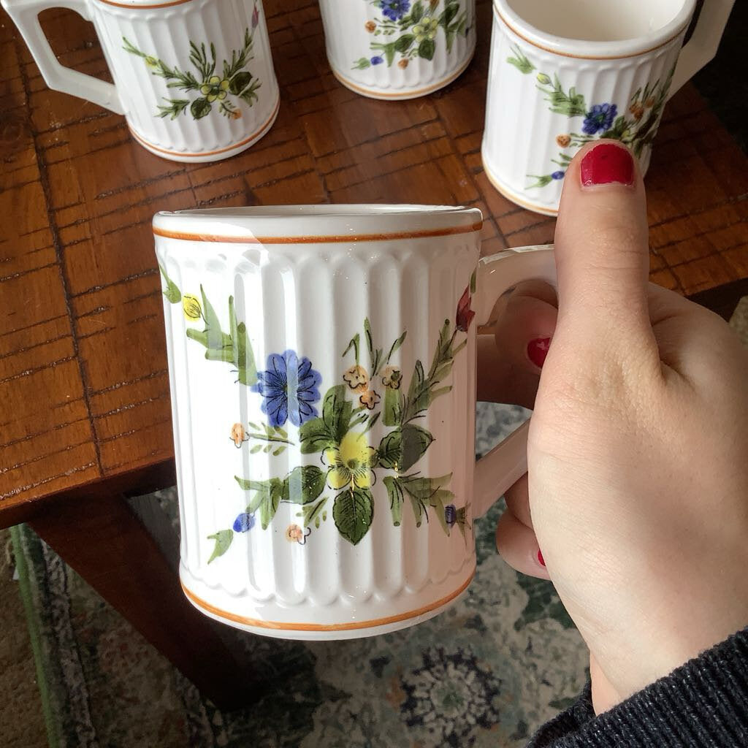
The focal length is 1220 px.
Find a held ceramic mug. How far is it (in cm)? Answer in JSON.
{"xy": [330, 411], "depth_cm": 29.6}
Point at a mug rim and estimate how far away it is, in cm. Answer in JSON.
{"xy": [317, 223], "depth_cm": 28.5}
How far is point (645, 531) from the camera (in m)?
0.297
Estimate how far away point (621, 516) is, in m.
0.300
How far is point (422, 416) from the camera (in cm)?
30.4
